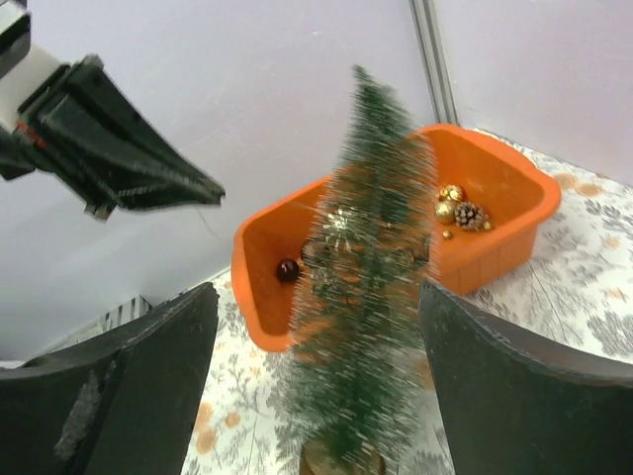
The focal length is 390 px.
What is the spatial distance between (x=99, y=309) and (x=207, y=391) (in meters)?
0.374

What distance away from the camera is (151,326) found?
0.318 ft

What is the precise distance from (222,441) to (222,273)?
0.344 m

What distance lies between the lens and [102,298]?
75.7 centimetres

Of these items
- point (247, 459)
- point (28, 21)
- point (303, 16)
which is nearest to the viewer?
point (28, 21)

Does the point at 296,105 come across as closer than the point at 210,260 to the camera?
Yes

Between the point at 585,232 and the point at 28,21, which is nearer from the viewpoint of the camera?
the point at 28,21

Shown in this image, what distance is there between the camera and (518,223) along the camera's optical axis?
1.301 ft

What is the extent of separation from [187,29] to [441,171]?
453mm

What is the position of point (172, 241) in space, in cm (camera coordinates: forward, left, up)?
(74.8, 28.6, 0.0)

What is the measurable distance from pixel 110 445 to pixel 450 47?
2.535ft

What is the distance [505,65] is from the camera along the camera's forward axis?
592mm

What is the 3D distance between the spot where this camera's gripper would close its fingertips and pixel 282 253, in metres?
0.492

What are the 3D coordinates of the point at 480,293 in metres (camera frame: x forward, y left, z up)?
(0.480, -0.199, -0.064)

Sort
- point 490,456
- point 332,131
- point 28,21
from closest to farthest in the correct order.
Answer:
point 490,456
point 28,21
point 332,131

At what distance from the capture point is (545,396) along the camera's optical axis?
2.56 inches

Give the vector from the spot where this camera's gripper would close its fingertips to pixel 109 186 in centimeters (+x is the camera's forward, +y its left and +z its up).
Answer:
(13.3, 15.3, 6.0)

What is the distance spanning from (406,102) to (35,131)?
2.188 feet

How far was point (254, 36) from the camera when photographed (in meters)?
0.619

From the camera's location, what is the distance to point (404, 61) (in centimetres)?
72.3

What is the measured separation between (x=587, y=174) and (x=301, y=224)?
42.9 cm

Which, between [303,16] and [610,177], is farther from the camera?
[303,16]

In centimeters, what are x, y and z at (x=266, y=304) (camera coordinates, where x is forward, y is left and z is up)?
(49.8, 6.9, -8.0)

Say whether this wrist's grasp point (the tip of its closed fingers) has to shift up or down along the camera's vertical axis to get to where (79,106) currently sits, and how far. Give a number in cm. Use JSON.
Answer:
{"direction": "up", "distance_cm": 10.9}

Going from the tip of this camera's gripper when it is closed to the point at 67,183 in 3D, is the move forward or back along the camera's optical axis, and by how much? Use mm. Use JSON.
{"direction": "forward", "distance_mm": 127}

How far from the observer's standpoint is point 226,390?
521mm

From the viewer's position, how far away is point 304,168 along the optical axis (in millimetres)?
764
